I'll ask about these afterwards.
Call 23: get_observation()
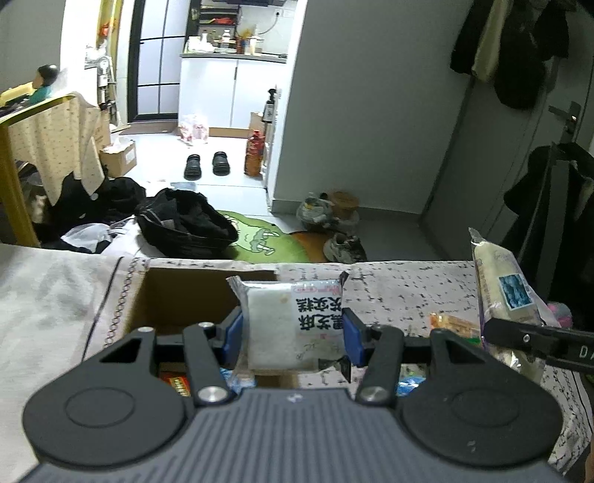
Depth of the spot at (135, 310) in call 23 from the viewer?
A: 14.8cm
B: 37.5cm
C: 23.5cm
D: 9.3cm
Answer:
C: 23.5cm
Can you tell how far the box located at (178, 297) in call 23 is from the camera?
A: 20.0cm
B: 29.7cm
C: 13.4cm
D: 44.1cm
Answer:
B: 29.7cm
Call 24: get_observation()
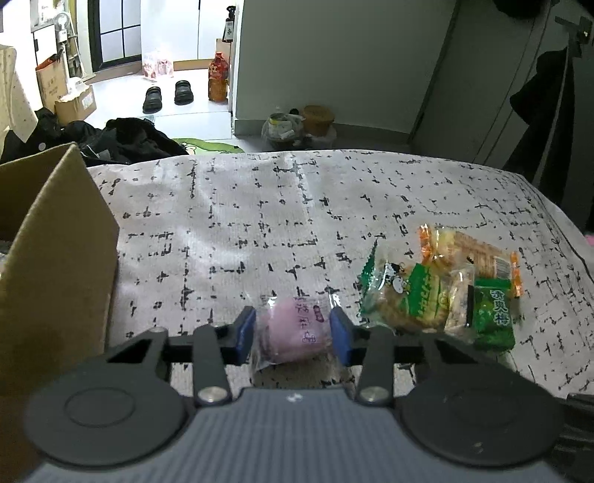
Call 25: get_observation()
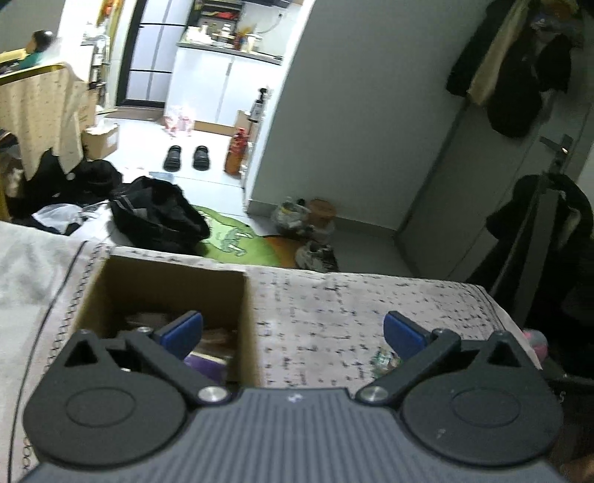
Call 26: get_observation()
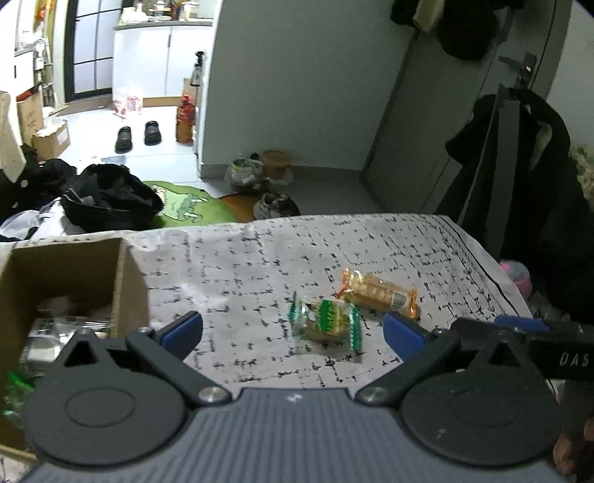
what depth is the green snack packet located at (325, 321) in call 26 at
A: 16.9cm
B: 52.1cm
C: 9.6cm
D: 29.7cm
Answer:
D: 29.7cm
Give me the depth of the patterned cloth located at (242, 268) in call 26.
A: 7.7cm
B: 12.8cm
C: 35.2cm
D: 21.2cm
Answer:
C: 35.2cm
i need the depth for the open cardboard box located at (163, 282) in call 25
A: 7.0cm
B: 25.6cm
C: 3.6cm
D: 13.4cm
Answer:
B: 25.6cm
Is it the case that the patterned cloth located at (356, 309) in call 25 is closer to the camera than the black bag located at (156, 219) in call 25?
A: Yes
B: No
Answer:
A: Yes
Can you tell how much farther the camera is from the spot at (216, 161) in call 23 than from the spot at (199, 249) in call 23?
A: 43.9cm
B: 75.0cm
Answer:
B: 75.0cm
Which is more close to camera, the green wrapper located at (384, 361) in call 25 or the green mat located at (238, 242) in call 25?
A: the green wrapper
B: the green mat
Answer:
A: the green wrapper
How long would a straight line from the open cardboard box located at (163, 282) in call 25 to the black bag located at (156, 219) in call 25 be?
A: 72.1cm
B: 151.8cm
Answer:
A: 72.1cm
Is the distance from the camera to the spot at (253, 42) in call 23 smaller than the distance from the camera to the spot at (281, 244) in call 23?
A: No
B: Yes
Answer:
A: No
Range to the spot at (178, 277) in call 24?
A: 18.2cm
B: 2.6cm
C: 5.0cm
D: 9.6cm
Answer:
A: 18.2cm
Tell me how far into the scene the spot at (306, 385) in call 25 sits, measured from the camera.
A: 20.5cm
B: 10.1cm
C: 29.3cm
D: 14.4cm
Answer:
C: 29.3cm
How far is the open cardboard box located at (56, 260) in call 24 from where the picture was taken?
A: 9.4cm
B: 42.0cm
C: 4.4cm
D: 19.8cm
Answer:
A: 9.4cm
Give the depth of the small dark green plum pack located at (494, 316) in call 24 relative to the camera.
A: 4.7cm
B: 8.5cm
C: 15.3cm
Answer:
C: 15.3cm
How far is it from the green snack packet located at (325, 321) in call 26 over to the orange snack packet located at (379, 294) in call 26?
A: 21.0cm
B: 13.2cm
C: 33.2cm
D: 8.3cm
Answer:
D: 8.3cm
